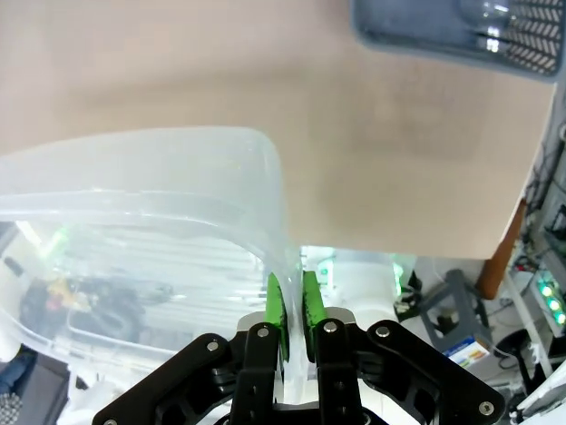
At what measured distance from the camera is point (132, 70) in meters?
0.373

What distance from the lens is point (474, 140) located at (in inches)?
15.09

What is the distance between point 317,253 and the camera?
681mm

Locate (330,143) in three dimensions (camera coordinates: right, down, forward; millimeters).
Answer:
(61, -89, 410)

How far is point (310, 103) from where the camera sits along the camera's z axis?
1.260 feet

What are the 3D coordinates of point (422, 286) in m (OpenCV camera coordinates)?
(0.778, 0.411, 1.694)

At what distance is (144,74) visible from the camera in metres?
0.376

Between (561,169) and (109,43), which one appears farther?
(561,169)

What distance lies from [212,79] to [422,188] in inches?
12.37

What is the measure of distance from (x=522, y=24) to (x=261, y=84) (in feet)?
1.086

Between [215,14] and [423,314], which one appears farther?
[423,314]

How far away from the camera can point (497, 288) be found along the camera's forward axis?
154.7 centimetres

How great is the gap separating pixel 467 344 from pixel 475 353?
0.111 m

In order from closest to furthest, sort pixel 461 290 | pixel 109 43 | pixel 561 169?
pixel 109 43, pixel 561 169, pixel 461 290

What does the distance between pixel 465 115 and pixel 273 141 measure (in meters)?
0.255

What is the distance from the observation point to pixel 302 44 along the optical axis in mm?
345

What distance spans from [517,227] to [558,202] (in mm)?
265

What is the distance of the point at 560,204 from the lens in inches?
45.39

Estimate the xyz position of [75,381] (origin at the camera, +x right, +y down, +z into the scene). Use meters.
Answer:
(-0.727, 0.586, 0.877)

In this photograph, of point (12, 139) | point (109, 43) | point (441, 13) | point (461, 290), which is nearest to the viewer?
point (441, 13)

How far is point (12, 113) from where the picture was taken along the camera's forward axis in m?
0.411

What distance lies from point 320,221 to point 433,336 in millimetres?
1471

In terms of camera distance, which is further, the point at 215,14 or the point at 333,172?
the point at 333,172
